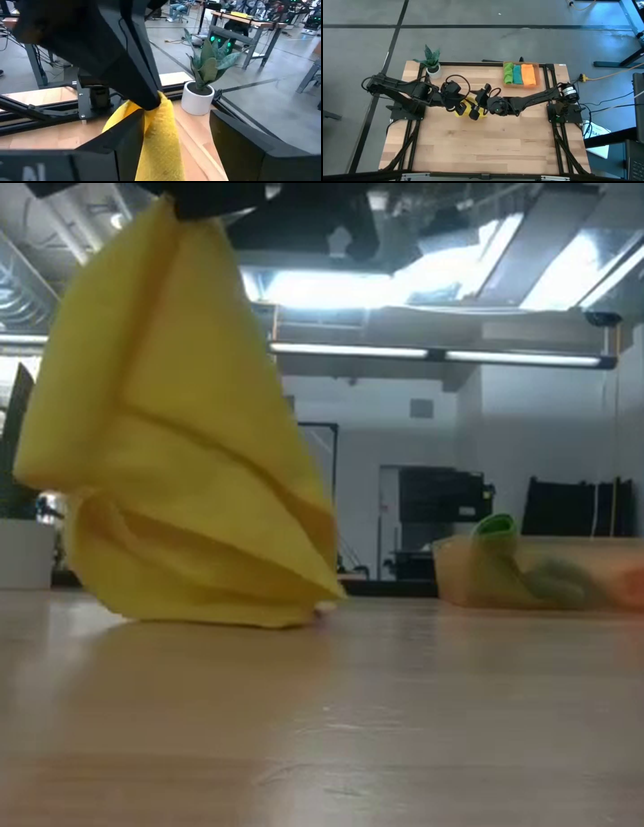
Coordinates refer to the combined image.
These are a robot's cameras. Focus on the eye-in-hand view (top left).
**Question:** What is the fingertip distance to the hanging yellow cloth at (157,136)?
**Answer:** 1.8 cm

